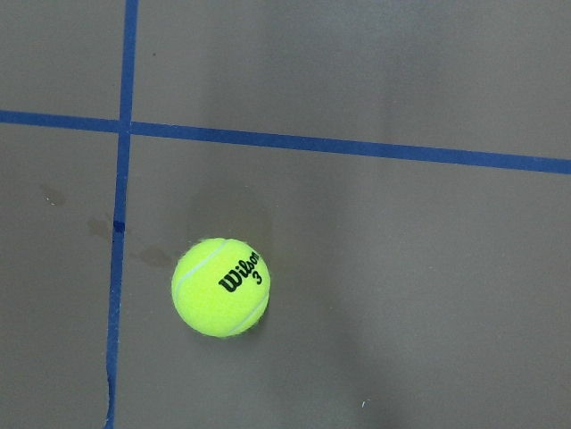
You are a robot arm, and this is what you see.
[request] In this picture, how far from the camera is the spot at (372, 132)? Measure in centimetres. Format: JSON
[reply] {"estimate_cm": 30.4}
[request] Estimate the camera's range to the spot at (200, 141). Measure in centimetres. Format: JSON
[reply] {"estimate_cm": 32.0}
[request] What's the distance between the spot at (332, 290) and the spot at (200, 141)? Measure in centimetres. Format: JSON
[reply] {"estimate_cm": 15.4}
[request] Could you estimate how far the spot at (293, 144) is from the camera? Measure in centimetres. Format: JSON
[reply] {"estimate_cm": 31.2}
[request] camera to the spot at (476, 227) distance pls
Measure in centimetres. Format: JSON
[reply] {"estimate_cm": 30.3}
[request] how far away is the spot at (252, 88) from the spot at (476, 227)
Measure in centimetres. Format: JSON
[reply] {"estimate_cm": 19.6}
